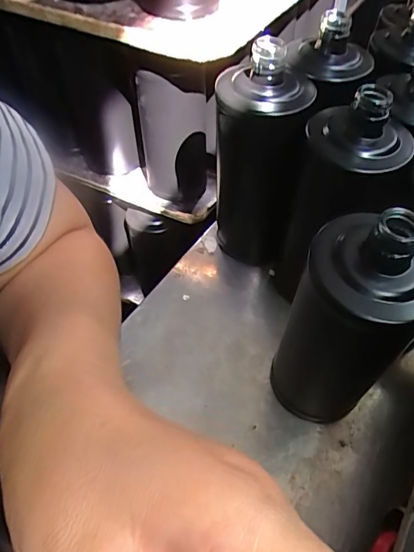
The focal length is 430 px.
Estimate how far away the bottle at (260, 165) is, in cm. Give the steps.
Opposite edges: (278, 37), (226, 253)
Physical size ≈ 20.2 cm
Apparent size = √((278 − 226)² + (253 − 37)²) = 222 px
Distance = focal length × physical size / apparent size = 430 × 20.2 / 222 = 39.1 cm
